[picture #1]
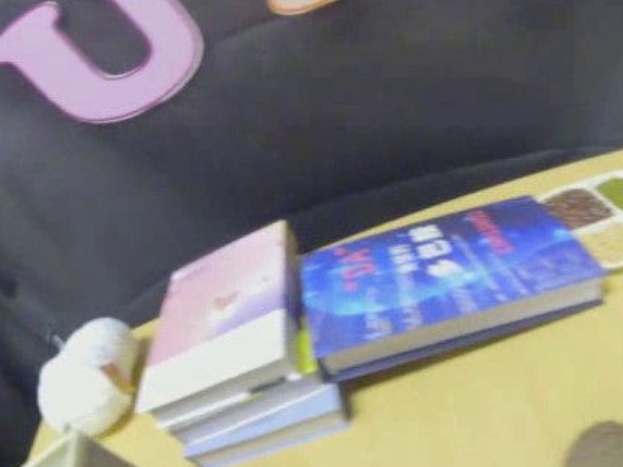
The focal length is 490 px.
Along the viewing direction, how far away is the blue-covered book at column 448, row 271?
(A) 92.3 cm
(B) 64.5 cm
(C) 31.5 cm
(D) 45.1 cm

D

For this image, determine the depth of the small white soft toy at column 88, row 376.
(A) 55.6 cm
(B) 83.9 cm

A

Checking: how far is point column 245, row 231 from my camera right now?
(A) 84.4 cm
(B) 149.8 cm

A

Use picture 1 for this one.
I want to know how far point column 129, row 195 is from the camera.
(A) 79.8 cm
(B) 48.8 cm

A

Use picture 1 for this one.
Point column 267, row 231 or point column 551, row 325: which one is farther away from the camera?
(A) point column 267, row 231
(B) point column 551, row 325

A

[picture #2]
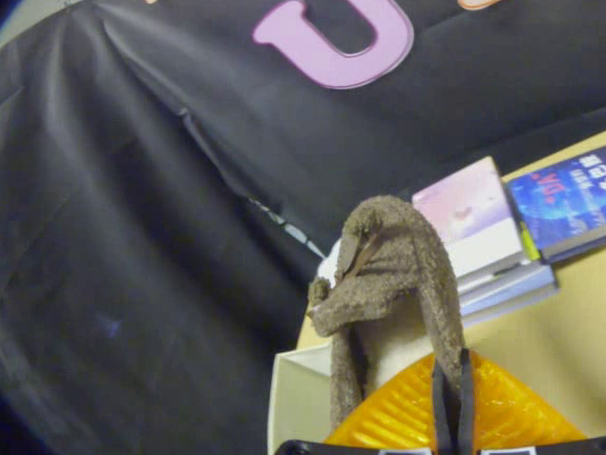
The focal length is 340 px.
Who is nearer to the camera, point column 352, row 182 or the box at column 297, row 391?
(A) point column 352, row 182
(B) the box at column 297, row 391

B

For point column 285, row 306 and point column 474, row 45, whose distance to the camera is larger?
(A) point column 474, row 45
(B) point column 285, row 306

B

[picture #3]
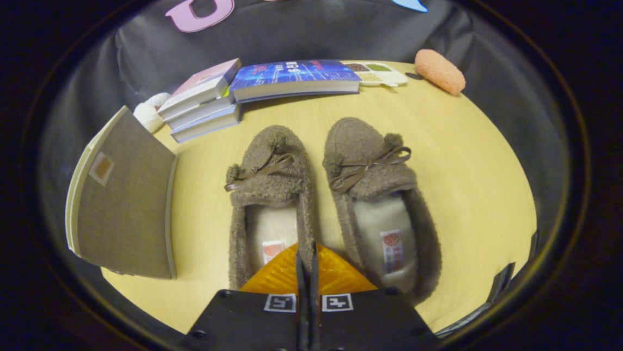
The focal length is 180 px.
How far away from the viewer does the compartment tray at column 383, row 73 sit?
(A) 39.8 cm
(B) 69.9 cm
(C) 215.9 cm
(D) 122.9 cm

A

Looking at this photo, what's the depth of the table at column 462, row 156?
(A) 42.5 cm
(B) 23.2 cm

B

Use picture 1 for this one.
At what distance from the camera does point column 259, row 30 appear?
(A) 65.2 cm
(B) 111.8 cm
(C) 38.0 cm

A

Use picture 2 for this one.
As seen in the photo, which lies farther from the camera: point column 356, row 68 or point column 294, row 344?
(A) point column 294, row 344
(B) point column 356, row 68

A

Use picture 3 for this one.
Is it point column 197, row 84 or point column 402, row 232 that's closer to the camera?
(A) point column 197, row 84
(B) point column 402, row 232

B

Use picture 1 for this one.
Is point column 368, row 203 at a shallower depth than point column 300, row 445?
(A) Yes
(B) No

B

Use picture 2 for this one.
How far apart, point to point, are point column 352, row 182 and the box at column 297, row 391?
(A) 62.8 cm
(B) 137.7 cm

A

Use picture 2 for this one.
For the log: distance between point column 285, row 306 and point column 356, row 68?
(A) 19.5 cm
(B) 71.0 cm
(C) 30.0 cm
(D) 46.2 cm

B

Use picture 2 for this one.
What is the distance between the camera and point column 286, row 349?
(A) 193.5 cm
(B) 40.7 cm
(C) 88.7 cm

C

